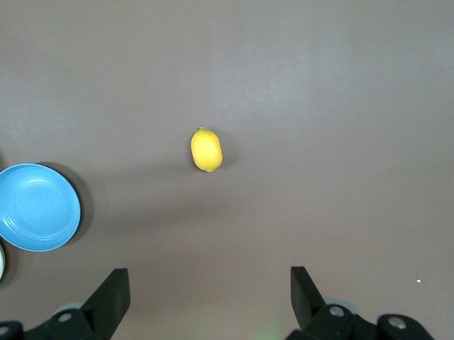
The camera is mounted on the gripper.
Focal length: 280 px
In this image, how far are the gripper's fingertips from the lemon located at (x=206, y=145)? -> Approximately 39.1 cm
